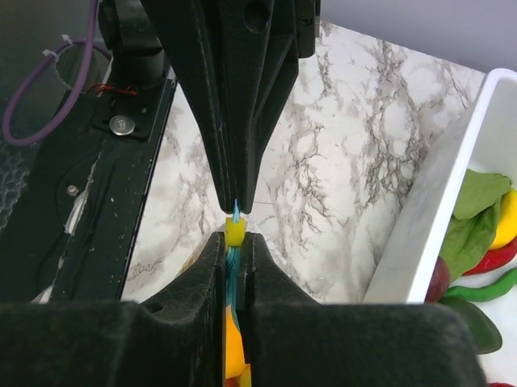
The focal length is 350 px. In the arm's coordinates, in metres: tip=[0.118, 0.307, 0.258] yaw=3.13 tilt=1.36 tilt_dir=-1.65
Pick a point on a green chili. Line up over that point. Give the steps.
Green chili: at (479, 294)
Spot straight below the gripper: (182, 319)
Offset right in the image ≈ 0.366 m
Offset up in the image ≈ 0.034 m
Image right, in the arm's axes = (cos(yaw), sin(yaw)) = (cos(3.13), sin(3.13)) = (-1.000, 0.012)
Image up, in the arm's axes = (-sin(yaw), cos(yaw)) = (-0.012, -1.000)
Move = offset right × image right + offset up × image up = 0.366 × (-1.000, 0.012) + 0.034 × (-0.012, -1.000) = (-0.366, -0.030) m
Target = tip + move = (0.118, 0.307) + (-0.366, -0.030) = (-0.248, 0.277) m
Distance to move = √((-0.366)² + (-0.030)²) = 0.367 m
Lined up before the move (within 0.02 m)? 0.367 ≥ 0.02, so no
